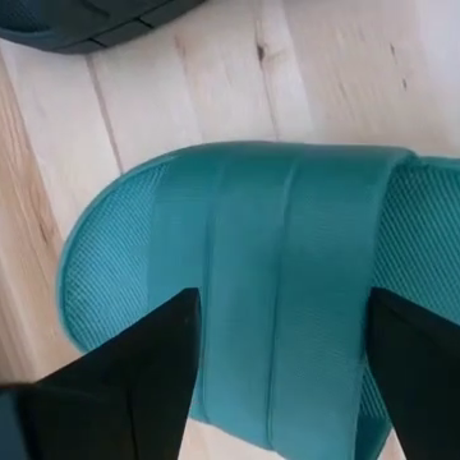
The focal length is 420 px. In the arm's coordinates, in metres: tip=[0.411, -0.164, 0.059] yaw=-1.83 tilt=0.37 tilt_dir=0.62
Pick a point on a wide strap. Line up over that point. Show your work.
Wide strap: pixel (280, 256)
Where the gripper would land: (285, 303)
Error right in the picture ≈ -0.002 m
Error up in the picture ≈ 0.013 m
Picture right, in the arm's axes = (cos(yaw), sin(yaw)) = (cos(-1.83), sin(-1.83)) = (-0.256, -0.967)
Picture up, in the arm's axes = (-sin(yaw), cos(yaw)) = (0.967, -0.256)
Move = error right × picture right + error up × picture up = -0.002 × (-0.256, -0.967) + 0.013 × (0.967, -0.256) = (0.013, -0.001) m
Goal = tip + move = (0.411, -0.164) + (0.013, -0.001) = (0.424, -0.165) m
Distance to move = √(0.013² + (-0.001)²) = 0.013 m
Lined up already (within 0.02 m)? 0.013 < 0.02, so yes
